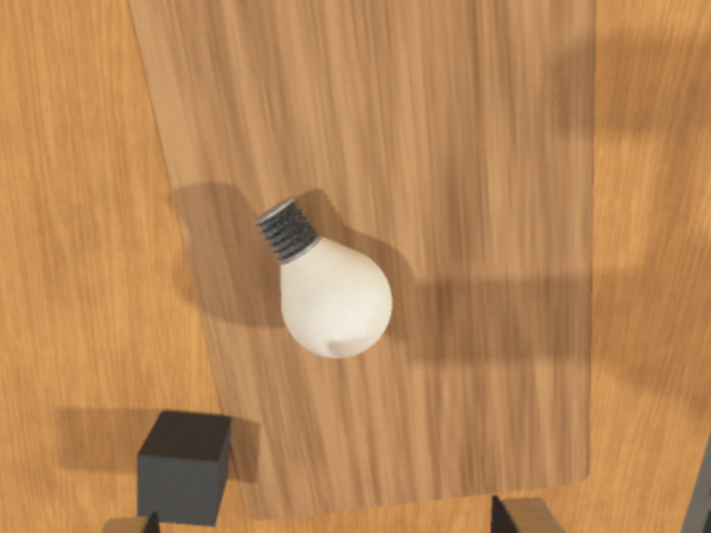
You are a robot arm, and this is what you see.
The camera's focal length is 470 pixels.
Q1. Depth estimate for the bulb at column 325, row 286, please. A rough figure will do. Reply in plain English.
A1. Maybe 224 mm.

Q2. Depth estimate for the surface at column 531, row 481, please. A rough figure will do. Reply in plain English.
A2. Maybe 329 mm.

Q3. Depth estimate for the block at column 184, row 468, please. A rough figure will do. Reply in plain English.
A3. Maybe 254 mm.

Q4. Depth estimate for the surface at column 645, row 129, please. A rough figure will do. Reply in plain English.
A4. Maybe 270 mm.

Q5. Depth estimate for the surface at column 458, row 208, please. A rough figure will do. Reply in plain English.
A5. Maybe 273 mm.

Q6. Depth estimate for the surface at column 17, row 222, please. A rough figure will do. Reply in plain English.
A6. Maybe 255 mm.

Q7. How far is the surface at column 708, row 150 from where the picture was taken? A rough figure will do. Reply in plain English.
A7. The depth is 277 mm.

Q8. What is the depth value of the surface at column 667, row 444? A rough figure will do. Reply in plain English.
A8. Maybe 329 mm.

